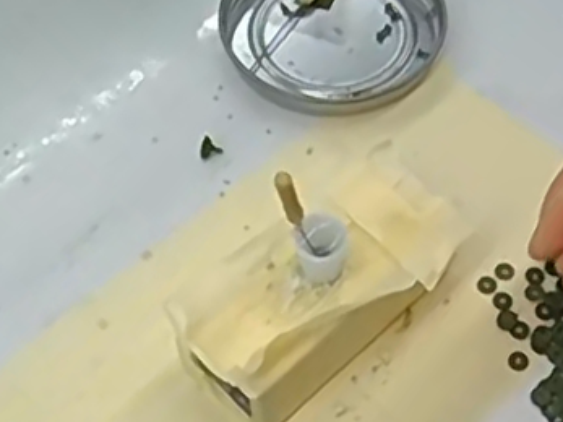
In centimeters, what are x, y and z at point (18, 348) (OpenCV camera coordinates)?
(-7.8, 4.1, 28.0)

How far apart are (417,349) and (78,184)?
0.407ft

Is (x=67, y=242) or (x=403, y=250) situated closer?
(x=403, y=250)

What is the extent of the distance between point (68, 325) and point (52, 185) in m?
0.052

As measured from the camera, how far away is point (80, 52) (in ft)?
1.122

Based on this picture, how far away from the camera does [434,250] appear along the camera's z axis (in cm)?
25.0

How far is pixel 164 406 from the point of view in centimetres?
26.6

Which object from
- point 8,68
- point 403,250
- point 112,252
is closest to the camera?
point 403,250

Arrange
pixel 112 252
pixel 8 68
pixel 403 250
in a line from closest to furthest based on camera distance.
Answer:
pixel 403 250
pixel 112 252
pixel 8 68

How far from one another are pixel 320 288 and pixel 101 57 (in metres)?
0.141

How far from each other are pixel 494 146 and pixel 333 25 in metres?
0.078

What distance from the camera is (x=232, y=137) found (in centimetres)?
31.6

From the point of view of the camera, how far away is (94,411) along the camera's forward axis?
0.875ft

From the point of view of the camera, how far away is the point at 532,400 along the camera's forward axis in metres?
0.260

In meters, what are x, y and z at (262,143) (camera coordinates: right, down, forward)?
(-0.006, -0.023, 0.314)

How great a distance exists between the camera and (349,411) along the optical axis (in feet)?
0.857

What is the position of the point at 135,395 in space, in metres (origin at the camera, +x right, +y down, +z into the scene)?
(-0.042, 0.053, 0.269)

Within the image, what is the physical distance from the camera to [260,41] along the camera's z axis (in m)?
0.338

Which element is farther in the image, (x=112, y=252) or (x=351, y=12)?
(x=351, y=12)

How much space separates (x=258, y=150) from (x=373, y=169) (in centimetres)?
5.7

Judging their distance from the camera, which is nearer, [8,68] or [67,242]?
[67,242]

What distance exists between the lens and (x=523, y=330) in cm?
27.1

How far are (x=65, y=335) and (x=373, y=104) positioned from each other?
0.419ft
